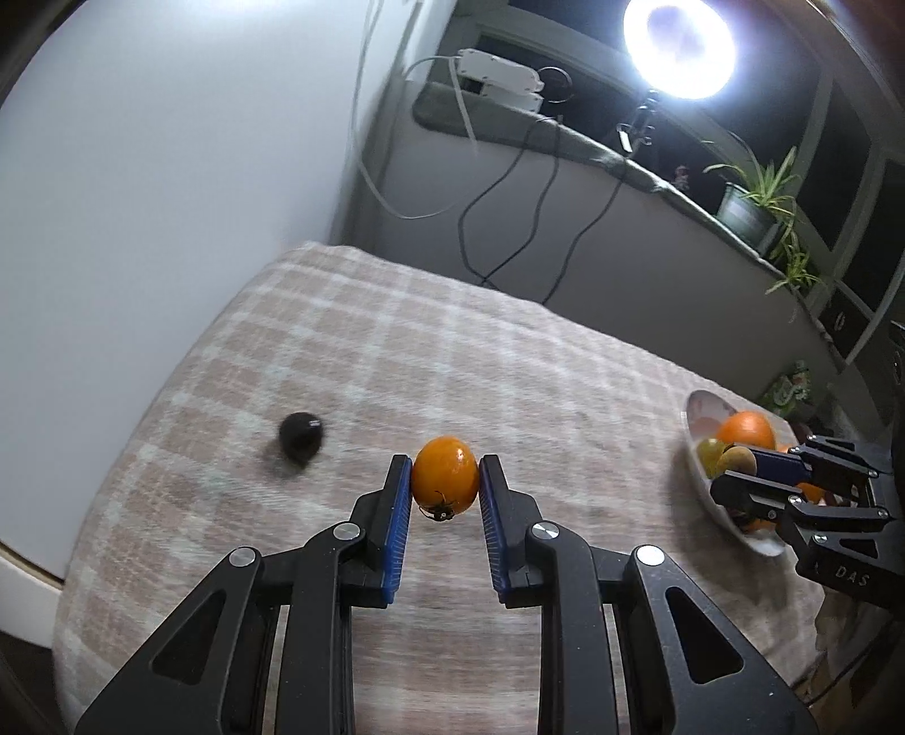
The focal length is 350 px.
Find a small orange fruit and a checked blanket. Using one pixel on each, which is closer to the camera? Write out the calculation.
Small orange fruit: pixel (446, 476), depth: about 10.9 cm
Checked blanket: pixel (452, 350), depth: about 25.1 cm
Depths: 10.9 < 25.1
Closer: small orange fruit
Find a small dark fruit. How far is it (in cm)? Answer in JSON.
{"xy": [302, 433], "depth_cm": 15.1}
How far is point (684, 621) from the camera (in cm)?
4.7
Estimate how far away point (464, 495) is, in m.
0.11
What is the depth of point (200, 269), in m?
0.18
